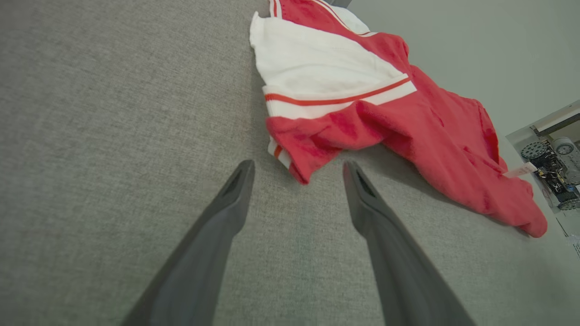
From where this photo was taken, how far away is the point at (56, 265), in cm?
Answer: ~7.9 centimeters
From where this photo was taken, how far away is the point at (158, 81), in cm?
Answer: ~12.7 centimeters
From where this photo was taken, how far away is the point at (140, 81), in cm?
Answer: ~12.2 centimeters
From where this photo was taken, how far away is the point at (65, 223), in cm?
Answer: ~8.4 centimeters
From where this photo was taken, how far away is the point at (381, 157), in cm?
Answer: ~18.9 centimeters
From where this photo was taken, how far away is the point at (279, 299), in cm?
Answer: ~11.0 centimeters
